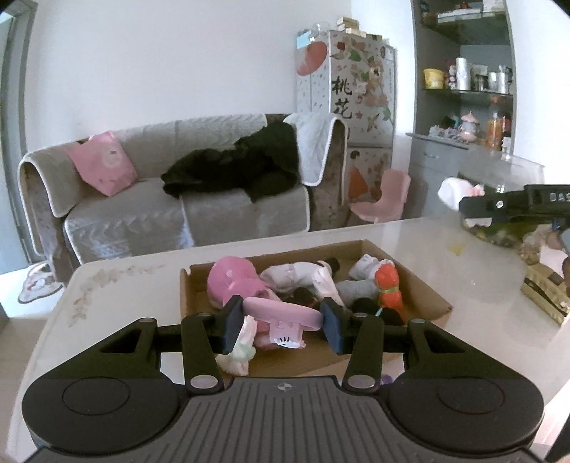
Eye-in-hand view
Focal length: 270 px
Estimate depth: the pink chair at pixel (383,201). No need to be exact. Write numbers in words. one hundred fifty-three centimetres
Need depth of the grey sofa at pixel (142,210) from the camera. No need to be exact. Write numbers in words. one hundred four centimetres
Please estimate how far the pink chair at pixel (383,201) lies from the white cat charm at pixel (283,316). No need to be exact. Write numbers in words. one hundred fifty-four centimetres
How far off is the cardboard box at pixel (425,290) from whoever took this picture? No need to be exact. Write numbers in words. thirty-four centimetres
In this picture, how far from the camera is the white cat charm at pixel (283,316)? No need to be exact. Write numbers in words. fourteen centimetres
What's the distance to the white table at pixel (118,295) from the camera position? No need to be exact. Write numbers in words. thirty-nine centimetres
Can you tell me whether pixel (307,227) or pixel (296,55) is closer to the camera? pixel (307,227)
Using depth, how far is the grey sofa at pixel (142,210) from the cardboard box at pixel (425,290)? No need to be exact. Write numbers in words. one hundred nine centimetres
